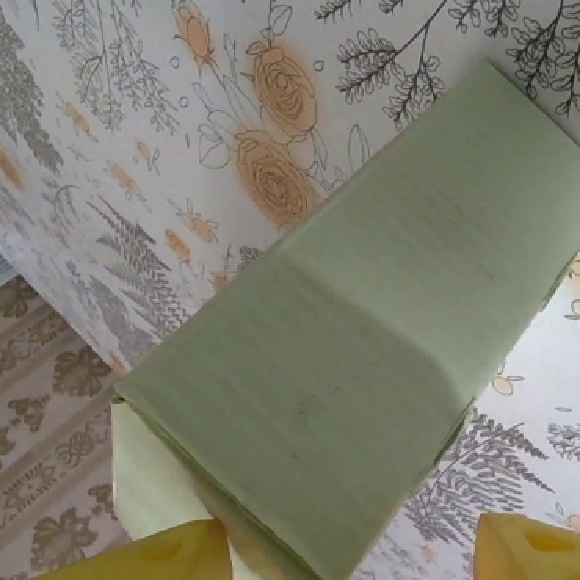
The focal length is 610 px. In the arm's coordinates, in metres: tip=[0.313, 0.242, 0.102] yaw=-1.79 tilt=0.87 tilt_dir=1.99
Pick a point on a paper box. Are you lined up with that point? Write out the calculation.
Paper box: at (300, 406)
Going straight down, the gripper lands at: (355, 546)
Offset right in the image ≈ -0.016 m
Offset up in the image ≈ 0.019 m
Image right, in the arm's axes = (cos(yaw), sin(yaw)) = (cos(-1.79), sin(-1.79)) = (-0.217, -0.976)
Image up, in the arm's axes = (-sin(yaw), cos(yaw)) = (0.976, -0.217)
Move = offset right · image right + offset up · image up = -0.016 · (-0.217, -0.976) + 0.019 · (0.976, -0.217) = (0.022, 0.011) m
Goal = tip + move = (0.313, 0.242) + (0.022, 0.011) = (0.335, 0.253) m
Distance to move = √(0.022² + 0.011²) = 0.025 m
Lined up (within 0.02 m)? 0.025 ≥ 0.02, so no
